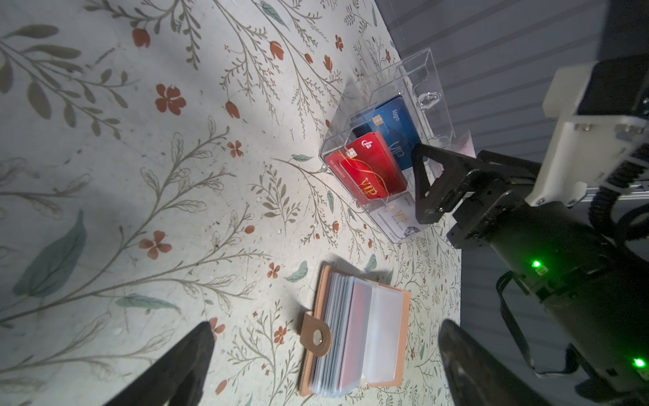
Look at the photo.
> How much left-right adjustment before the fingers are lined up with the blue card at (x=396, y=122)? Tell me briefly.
Around 0.073 meters right.
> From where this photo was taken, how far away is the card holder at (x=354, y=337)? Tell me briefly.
It's roughly 0.223 meters from the lens.
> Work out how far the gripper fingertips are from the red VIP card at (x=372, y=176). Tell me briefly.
Something like 0.171 meters.
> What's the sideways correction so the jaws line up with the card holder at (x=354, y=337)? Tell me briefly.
Roughly 0.031 meters right.
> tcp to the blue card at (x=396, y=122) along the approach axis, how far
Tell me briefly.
0.169 meters from the fingertips.
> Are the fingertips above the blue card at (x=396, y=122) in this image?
No.
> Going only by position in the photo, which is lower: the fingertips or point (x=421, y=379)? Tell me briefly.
Point (x=421, y=379) is lower in the photo.
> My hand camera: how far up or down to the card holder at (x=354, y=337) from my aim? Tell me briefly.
Shift 0.123 meters down to line up.
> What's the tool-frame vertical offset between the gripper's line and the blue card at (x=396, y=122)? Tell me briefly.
That's 0.054 meters up, gripper frame.
